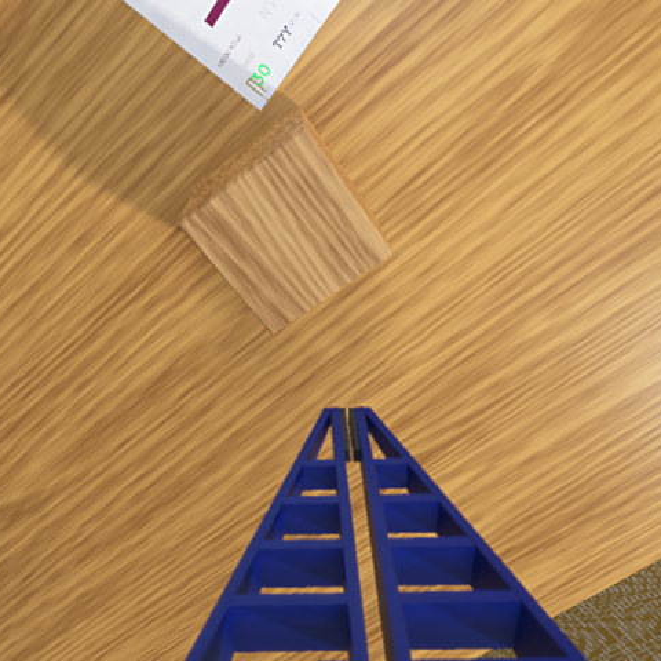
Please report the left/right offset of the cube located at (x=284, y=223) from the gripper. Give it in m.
Roughly 0.018 metres left for the cube located at (x=284, y=223).
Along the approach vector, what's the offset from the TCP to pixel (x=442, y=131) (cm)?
14.4 centimetres in the pointing direction.
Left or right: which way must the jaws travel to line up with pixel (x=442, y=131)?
Right, that's it.
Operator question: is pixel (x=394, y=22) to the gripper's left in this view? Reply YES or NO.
NO
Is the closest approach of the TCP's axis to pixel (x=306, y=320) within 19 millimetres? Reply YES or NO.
NO
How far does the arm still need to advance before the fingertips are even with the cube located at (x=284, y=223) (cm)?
8.4 centimetres from the fingertips.
